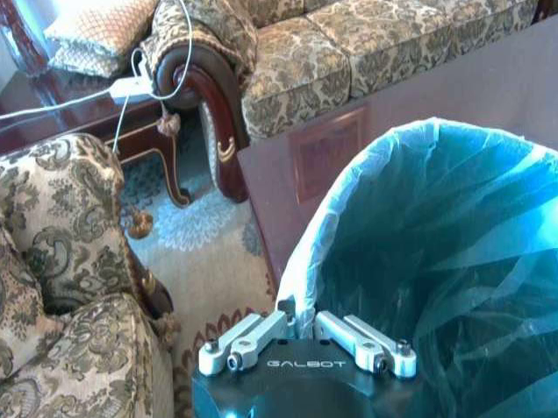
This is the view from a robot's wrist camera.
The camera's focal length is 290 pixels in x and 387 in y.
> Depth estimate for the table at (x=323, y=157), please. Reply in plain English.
The depth is 0.83 meters.
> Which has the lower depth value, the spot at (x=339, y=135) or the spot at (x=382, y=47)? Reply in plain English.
The spot at (x=339, y=135) is the nearer one.
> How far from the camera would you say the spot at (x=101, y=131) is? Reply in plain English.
Its depth is about 1.21 meters.
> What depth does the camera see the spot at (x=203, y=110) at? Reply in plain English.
About 1.27 meters.
